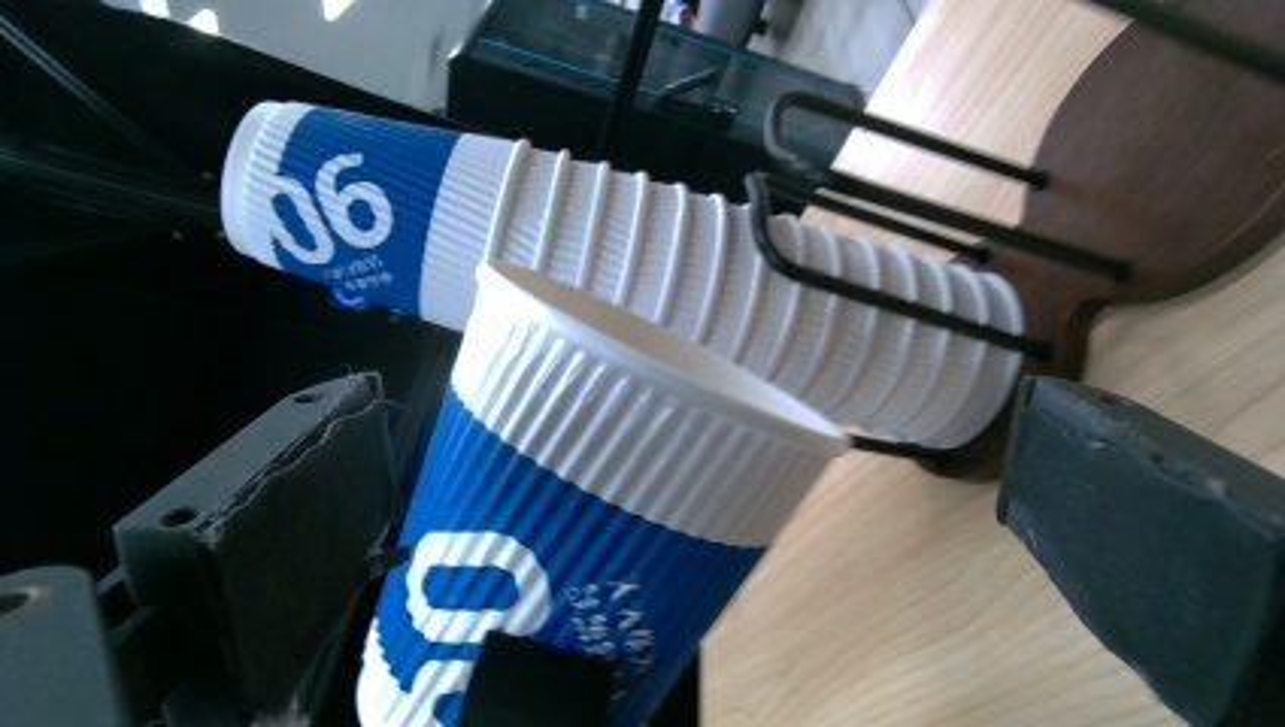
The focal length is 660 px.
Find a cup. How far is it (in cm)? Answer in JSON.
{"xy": [625, 461], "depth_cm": 9.9}
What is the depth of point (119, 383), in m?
1.43
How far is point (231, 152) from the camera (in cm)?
21.7
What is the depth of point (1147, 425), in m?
0.07
